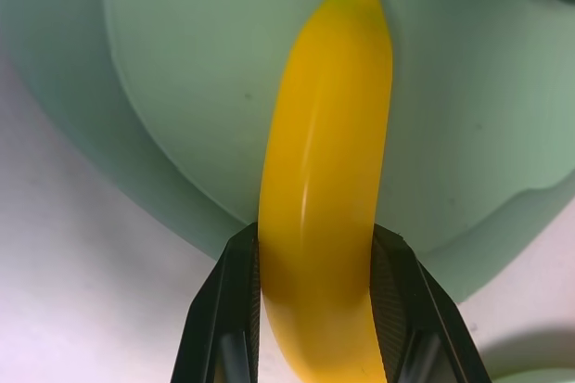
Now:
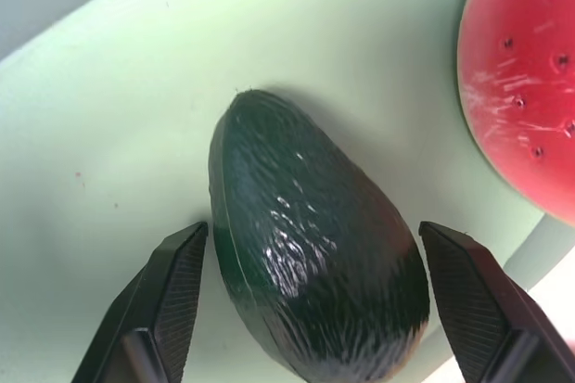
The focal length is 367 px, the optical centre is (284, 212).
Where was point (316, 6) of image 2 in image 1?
out of view
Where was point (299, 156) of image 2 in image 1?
out of view
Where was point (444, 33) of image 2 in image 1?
out of view
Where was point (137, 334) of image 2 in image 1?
on the gripper
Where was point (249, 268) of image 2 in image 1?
moved
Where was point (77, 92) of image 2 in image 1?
out of view
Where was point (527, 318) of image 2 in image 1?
on the gripper
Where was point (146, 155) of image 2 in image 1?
out of view
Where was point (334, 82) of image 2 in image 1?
out of view
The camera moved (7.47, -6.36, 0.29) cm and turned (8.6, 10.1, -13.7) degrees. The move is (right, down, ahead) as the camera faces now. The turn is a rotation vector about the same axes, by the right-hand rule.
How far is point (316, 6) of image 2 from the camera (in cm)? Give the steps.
Match in image 1: out of view, so can't triangulate
Estimated depth ≈ 12.8 cm
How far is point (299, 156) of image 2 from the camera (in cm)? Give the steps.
Match in image 1: out of view, so can't triangulate
Estimated depth ≈ 10.5 cm
